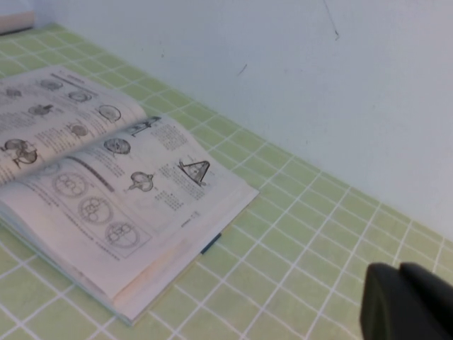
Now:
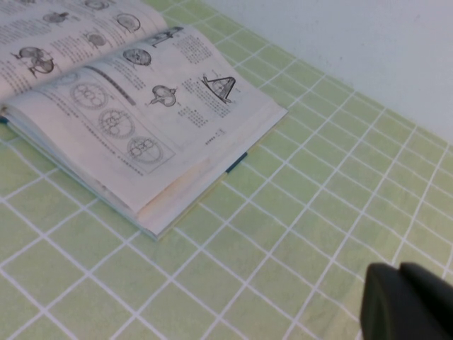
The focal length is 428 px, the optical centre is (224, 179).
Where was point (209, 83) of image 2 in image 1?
[185, 168]
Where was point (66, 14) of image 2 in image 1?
[51, 106]
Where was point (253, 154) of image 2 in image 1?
[226, 234]
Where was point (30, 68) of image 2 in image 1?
[14, 159]
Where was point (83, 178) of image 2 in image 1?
[61, 265]
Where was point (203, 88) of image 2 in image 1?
[179, 173]
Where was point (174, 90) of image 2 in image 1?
[151, 175]
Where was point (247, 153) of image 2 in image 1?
[221, 234]
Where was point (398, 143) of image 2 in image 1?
[363, 220]
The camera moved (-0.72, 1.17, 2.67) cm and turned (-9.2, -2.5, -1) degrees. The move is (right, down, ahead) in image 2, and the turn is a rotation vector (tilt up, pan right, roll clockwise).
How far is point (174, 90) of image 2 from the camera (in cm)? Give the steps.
In image 1: (151, 175)
Lens distortion: small
Corrected for the turn = (151, 175) rotated by (9.2, 2.5, 1) degrees = (170, 105)
Shift in y = 105 − 90 = 15 px
Pixels from centre = 105 − 179 = -74 px
Depth = (focal length × move down − pixels from centre × move ahead) ÷ shift = (428 × 1.17 − (-74) × 2.67) ÷ 15 = (500.76 − (-197.58)) ÷ 15 = 698.34 ÷ 15 = 46.6 cm
